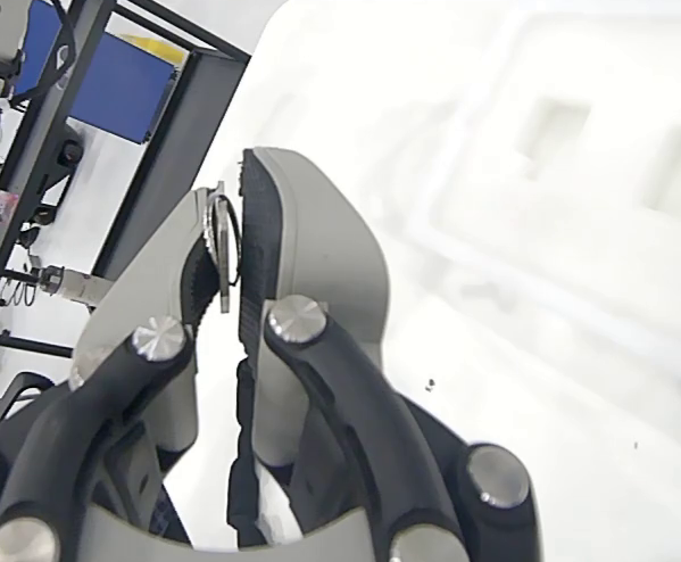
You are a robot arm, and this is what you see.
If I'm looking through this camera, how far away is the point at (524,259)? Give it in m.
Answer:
Looks like 0.366 m.
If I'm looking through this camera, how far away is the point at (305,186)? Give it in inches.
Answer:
Close to 4.2 in.
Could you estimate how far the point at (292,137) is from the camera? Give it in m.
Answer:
It's about 0.620 m away.
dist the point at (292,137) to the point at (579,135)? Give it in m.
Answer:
Estimated: 0.340 m.
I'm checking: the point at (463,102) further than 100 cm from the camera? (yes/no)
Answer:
no
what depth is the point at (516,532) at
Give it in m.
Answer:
Maybe 0.075 m.
